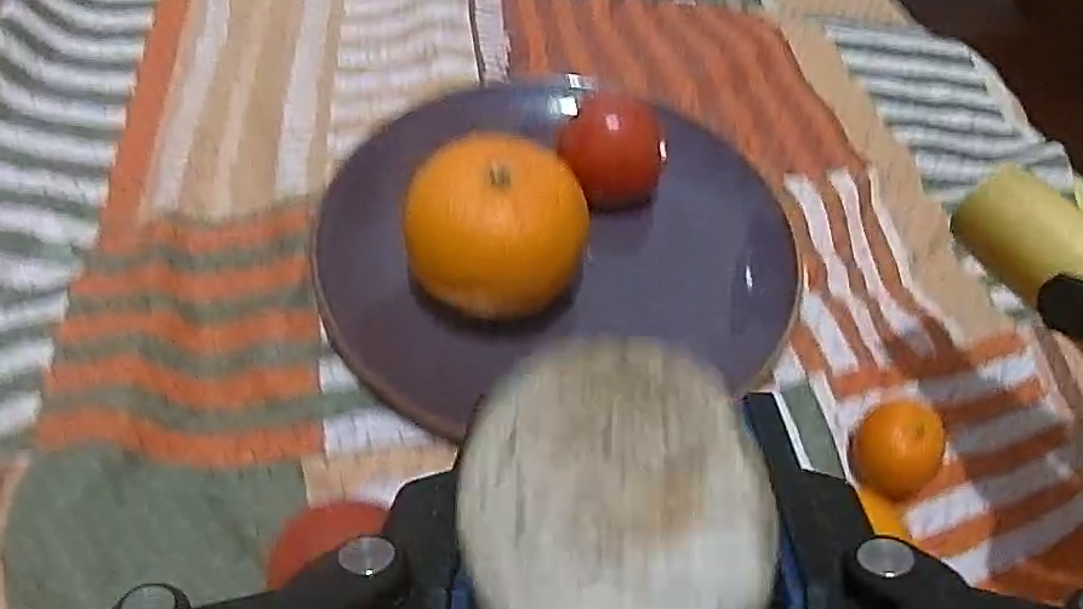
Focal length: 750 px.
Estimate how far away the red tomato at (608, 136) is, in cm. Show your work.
True span ≈ 5.1 cm
Edges: (586, 99), (648, 201)
Span in pixels = √((648 − 586)² + (201 − 99)²) = 119 px
Distance from the camera = focal length × true span / span in pixels = 750 × 5.1 / 119 = 32.1 cm
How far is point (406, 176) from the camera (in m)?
0.306
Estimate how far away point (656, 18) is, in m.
0.450
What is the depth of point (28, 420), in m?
0.195
